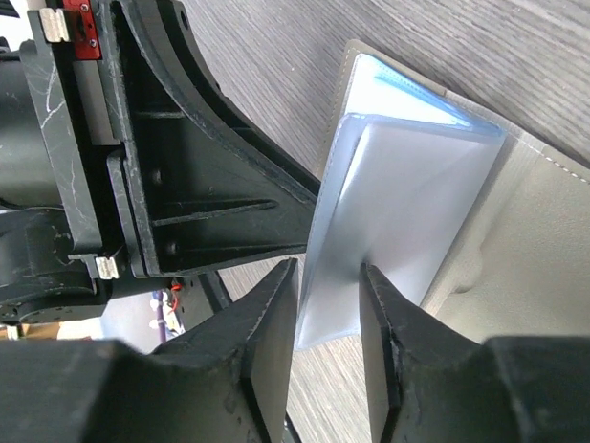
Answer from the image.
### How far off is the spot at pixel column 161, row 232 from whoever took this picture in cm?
I'd say 16.4cm.

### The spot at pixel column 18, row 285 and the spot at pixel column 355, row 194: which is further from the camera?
The spot at pixel column 18, row 285 is the more distant one.

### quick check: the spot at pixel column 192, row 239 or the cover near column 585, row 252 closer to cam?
Closer: the cover near column 585, row 252

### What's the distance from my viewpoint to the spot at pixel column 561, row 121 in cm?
I'd say 12.2cm.

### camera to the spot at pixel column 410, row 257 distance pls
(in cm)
It's about 15.0cm away.

